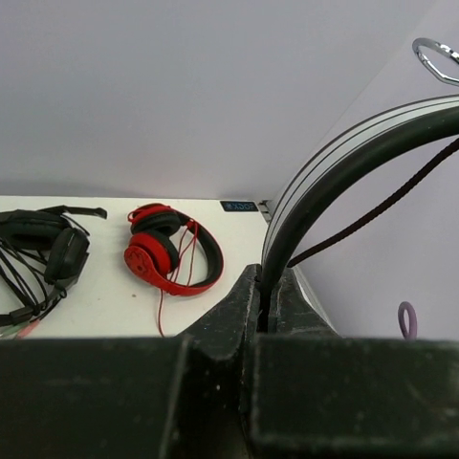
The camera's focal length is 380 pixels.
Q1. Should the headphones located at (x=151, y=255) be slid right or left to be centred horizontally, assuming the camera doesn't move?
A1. Right

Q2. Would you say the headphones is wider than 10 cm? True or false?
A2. True

